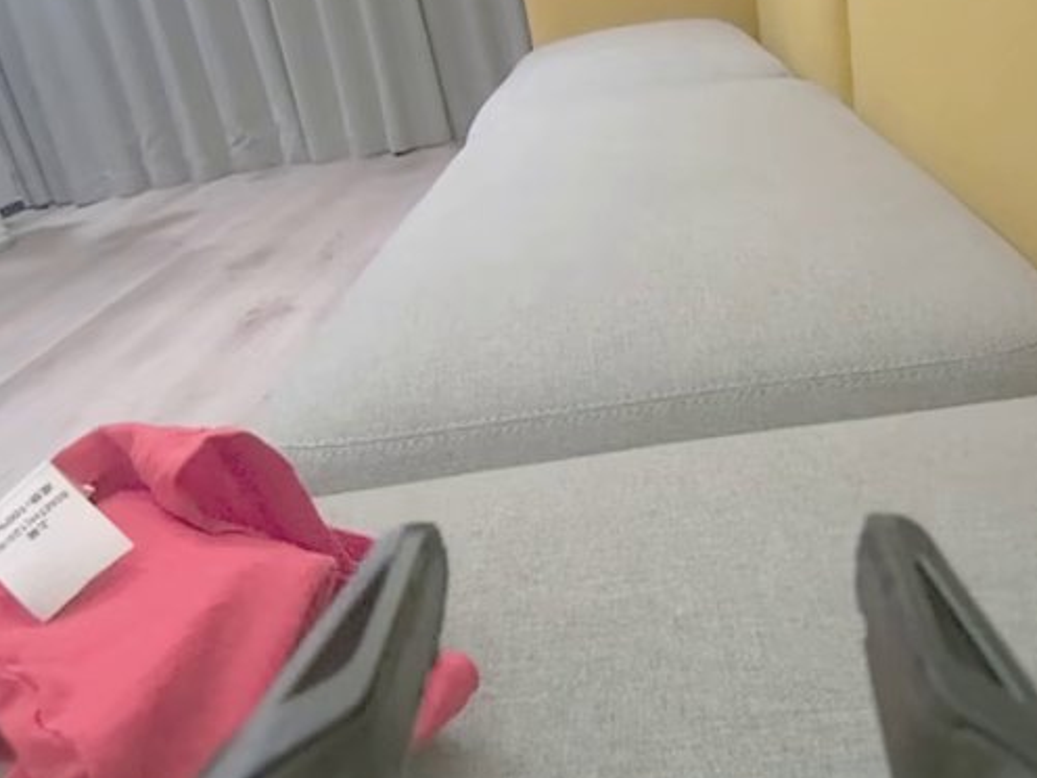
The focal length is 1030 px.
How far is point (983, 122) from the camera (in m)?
0.900
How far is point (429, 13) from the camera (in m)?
3.478
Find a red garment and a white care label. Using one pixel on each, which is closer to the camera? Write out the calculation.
Red garment: at (99, 697), depth ≈ 20.4 cm
White care label: at (42, 540), depth ≈ 23.7 cm
Compare the depths: 20.4 < 23.7
Closer to the camera: red garment
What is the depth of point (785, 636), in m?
0.316
